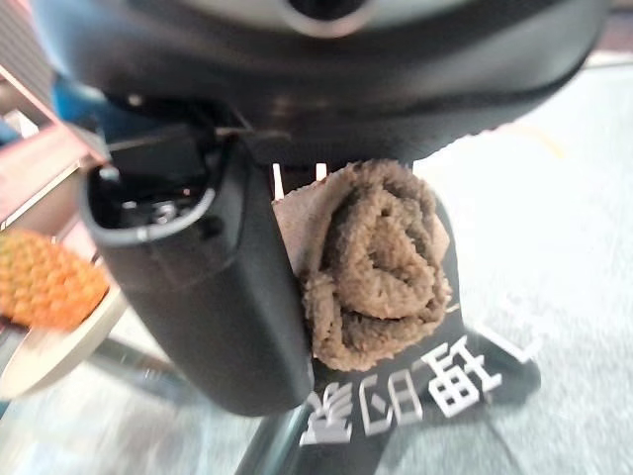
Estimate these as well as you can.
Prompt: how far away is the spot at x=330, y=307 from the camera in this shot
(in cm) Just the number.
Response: 8.1

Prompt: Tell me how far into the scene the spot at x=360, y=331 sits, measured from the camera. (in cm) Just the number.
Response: 8.3

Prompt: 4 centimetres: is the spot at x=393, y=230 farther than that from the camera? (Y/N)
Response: Y

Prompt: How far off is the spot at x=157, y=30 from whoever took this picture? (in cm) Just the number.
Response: 4.4

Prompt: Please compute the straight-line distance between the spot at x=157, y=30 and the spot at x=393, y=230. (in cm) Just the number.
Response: 6.0

